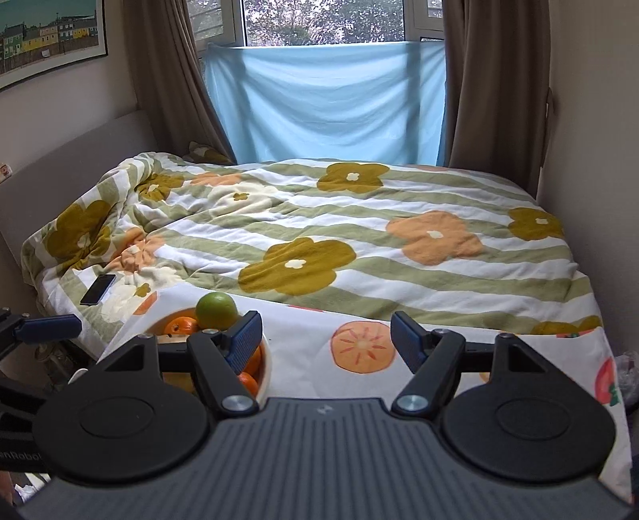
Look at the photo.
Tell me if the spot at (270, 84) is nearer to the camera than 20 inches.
No
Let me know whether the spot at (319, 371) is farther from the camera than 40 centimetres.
No
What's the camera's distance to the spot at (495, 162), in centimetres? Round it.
124 centimetres
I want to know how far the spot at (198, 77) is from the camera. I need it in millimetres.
1356 millimetres
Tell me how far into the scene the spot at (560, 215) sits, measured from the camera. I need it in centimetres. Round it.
97 centimetres
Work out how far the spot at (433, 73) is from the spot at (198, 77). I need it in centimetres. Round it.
124 centimetres
